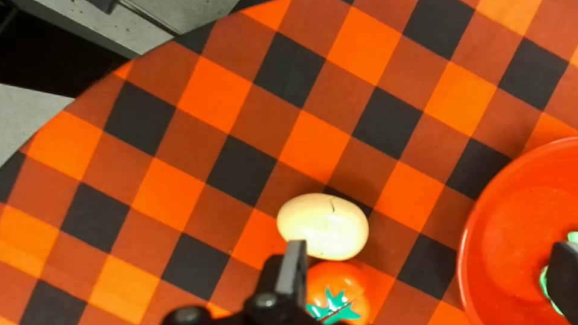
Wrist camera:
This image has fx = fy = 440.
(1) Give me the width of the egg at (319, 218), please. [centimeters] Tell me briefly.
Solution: Best guess: 4.2 cm.
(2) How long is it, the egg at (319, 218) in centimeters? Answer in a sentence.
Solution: That's around 6.4 cm.
